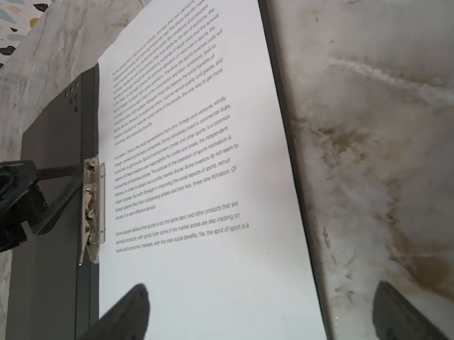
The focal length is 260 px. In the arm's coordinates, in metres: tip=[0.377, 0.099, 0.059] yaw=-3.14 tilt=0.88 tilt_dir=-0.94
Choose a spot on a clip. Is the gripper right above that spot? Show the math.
Clip: at (94, 208)
Where the gripper would land: (307, 273)
Error right in the image ≈ -0.218 m
Error up in the image ≈ 0.029 m
Image right, in the arm's axes = (cos(yaw), sin(yaw)) = (cos(-3.14), sin(-3.14)) = (-1.000, -0.002)
Image up, in the arm's axes = (-sin(yaw), cos(yaw)) = (0.002, -1.000)
Move = error right × image right + error up × image up = -0.218 × (-1.000, -0.002) + 0.029 × (0.002, -1.000) = (0.218, -0.029) m
Goal = tip + move = (0.377, 0.099) + (0.218, -0.029) = (0.595, 0.070) m
Length of the move = √(0.218² + (-0.029)²) = 0.220 m
Lined up (within 0.02 m)? 0.220 ≥ 0.02, so no
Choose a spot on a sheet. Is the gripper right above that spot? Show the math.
Sheet: at (197, 122)
Where the gripper would land: (307, 273)
Error right in the image ≈ -0.079 m
Error up in the image ≈ 0.086 m
Image right, in the arm's axes = (cos(yaw), sin(yaw)) = (cos(-3.14), sin(-3.14)) = (-1.000, -0.002)
Image up, in the arm's axes = (-sin(yaw), cos(yaw)) = (0.002, -1.000)
Move = error right × image right + error up × image up = -0.079 × (-1.000, -0.002) + 0.086 × (0.002, -1.000) = (0.079, -0.086) m
Goal = tip + move = (0.377, 0.099) + (0.079, -0.086) = (0.456, 0.013) m
Length of the move = √(0.079² + (-0.086)²) = 0.117 m
Lined up (within 0.02 m)? 0.117 ≥ 0.02, so no
